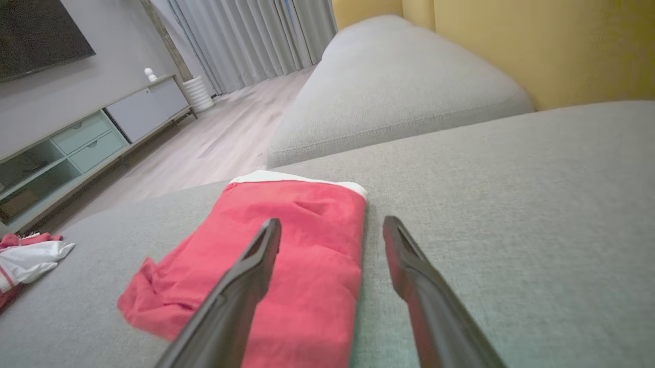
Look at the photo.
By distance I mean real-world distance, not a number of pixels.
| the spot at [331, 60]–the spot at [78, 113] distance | 231.1 cm |
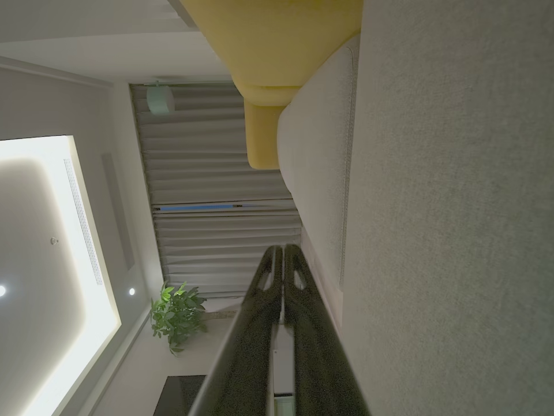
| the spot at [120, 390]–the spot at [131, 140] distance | 280.8 cm |
